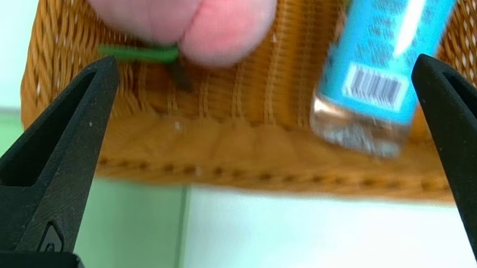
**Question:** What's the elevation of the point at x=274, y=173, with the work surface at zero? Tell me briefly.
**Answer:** Its height is 8.8 cm.

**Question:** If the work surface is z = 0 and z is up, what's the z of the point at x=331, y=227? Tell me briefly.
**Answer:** It's 0.0 cm up.

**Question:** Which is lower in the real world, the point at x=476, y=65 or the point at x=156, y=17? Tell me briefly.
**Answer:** The point at x=476, y=65 is lower.

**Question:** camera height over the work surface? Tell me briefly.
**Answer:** It's 28.8 cm up.

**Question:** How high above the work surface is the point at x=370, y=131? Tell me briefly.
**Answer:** Its height is 6.8 cm.

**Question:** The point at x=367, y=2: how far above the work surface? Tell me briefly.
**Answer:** It's 9.2 cm up.

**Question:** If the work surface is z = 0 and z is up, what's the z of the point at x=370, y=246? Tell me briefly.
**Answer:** It's 0.0 cm up.

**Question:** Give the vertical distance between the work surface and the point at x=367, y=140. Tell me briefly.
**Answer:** It's 6.5 cm up.

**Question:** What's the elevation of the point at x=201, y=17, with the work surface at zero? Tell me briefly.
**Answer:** It's 9.4 cm up.

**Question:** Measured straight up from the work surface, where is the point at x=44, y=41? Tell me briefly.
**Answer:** It's 8.9 cm up.

